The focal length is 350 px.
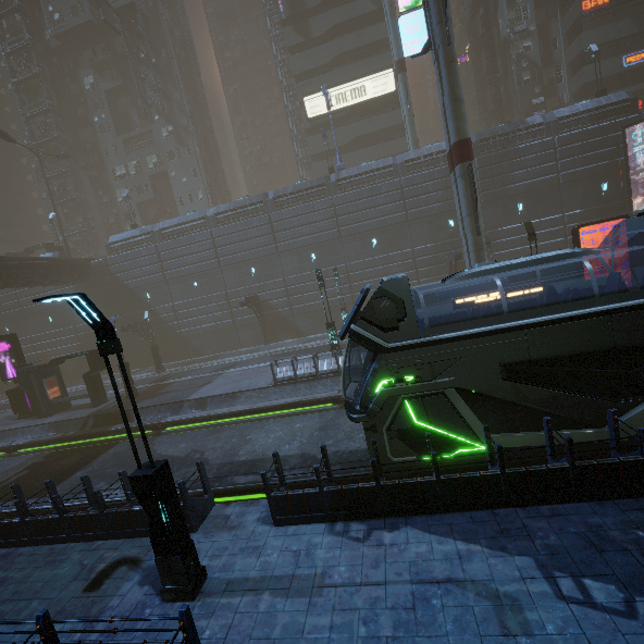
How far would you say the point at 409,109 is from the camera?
3119 cm

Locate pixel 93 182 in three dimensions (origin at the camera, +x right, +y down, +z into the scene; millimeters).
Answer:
(-32645, -19867, 49864)

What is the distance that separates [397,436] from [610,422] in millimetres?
4365

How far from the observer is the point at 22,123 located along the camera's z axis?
50225mm

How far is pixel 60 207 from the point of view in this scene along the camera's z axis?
51.3m

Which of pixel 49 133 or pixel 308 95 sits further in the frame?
pixel 49 133

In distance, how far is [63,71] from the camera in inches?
1897

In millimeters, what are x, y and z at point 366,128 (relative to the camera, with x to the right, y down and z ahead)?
(5077, -22206, 40520)

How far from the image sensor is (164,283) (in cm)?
3521

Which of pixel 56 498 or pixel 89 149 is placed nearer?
pixel 56 498

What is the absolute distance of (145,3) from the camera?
44897 mm

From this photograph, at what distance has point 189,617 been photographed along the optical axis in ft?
14.8

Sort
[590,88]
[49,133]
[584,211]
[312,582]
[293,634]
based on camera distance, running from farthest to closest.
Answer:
[49,133] > [590,88] > [584,211] > [312,582] > [293,634]

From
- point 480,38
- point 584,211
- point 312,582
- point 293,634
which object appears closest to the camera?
point 293,634

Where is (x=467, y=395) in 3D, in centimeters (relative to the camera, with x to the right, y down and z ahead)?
(343, 174, 820)

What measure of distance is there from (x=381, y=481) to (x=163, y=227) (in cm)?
3464

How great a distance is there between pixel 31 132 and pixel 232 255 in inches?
1537

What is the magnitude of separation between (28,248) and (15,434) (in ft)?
91.7

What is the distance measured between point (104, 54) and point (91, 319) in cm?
6003

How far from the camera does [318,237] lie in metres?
31.8

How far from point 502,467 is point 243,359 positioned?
24402mm

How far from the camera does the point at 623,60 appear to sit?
33923 mm
